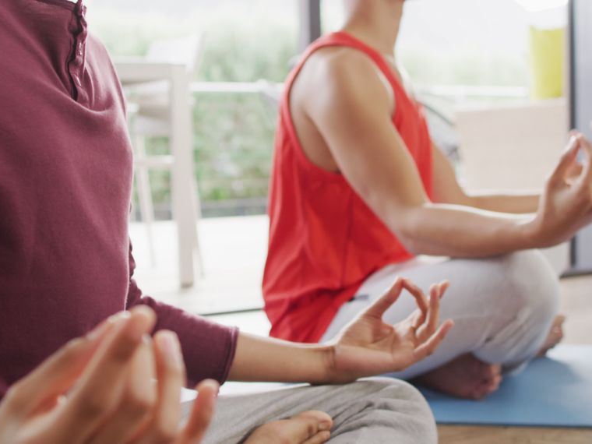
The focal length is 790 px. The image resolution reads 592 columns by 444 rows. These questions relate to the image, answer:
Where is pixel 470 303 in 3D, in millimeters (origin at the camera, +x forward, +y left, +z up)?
(1363, -300, -140)

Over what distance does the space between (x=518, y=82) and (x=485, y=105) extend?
2504 mm

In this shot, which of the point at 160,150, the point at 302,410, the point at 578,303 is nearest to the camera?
the point at 302,410

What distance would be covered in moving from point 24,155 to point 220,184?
5031 mm

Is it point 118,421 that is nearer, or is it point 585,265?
point 118,421

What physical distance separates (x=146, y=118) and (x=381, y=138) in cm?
237

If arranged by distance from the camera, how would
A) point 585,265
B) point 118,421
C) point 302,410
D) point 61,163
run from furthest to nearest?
point 585,265, point 302,410, point 61,163, point 118,421

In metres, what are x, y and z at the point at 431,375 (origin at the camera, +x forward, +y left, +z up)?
(1.54, -0.27, -0.30)

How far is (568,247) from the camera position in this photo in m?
3.14

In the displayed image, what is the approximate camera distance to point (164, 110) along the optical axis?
3439 mm

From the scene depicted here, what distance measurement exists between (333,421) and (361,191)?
20.1 inches

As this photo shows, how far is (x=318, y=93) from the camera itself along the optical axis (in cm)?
135

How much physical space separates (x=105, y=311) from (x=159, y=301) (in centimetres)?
18

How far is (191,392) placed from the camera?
1571 millimetres

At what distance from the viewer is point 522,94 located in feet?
17.9

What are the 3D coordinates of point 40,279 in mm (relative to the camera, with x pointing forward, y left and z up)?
(642, 209, -47)

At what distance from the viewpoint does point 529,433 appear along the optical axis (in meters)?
1.31

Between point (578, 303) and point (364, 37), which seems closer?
point (364, 37)

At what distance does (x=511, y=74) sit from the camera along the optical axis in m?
5.43

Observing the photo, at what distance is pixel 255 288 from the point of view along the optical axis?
2919 mm

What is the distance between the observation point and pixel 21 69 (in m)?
0.64

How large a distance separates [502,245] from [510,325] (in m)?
0.18

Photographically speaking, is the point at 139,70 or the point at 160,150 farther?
the point at 160,150
